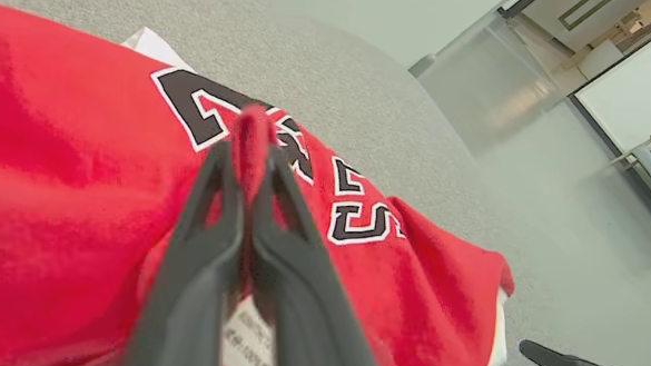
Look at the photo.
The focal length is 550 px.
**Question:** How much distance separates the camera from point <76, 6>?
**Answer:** 27 cm

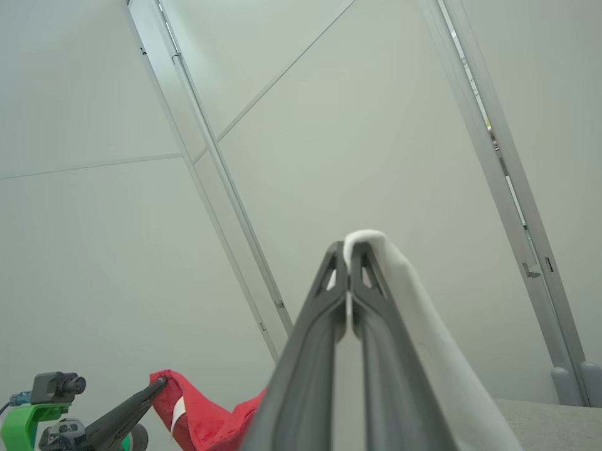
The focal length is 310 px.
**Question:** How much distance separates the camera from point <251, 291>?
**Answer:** 129 cm

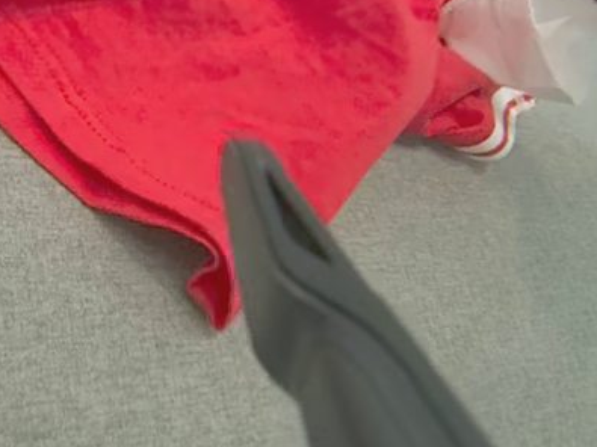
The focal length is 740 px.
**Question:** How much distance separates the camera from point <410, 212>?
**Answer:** 31 cm

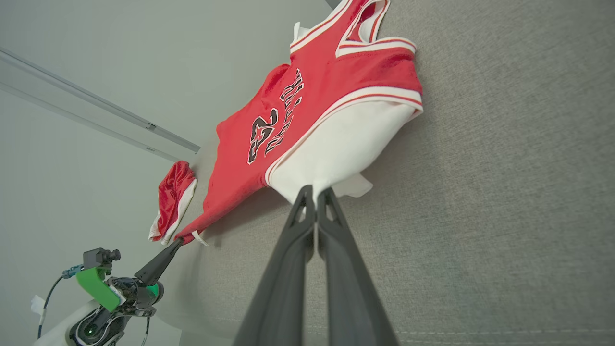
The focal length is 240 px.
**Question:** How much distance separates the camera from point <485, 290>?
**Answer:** 13 cm

